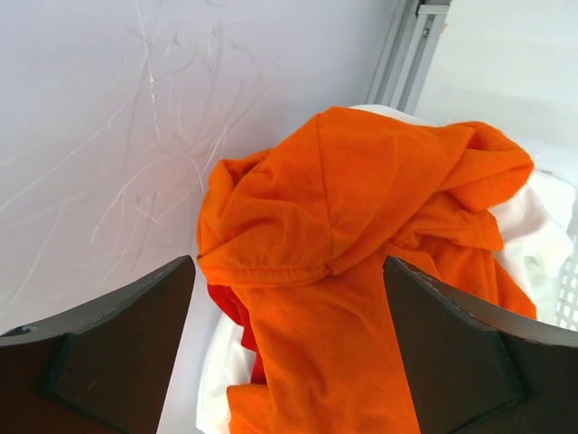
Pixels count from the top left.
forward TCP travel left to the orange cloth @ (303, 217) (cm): 3.1
